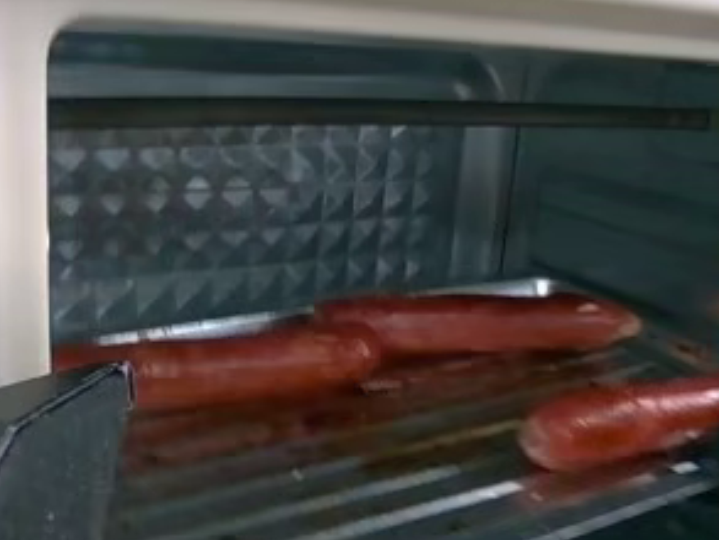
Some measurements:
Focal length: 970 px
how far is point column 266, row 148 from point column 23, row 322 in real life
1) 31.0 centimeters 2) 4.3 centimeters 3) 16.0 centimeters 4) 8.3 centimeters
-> 1
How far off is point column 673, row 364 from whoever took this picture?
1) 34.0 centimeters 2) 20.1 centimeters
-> 1
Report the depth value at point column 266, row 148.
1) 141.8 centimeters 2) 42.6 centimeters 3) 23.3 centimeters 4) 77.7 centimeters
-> 2
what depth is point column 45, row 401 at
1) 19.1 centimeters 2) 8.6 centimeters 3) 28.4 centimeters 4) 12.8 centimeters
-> 2
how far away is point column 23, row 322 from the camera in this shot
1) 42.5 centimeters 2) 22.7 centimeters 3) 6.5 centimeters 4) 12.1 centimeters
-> 4
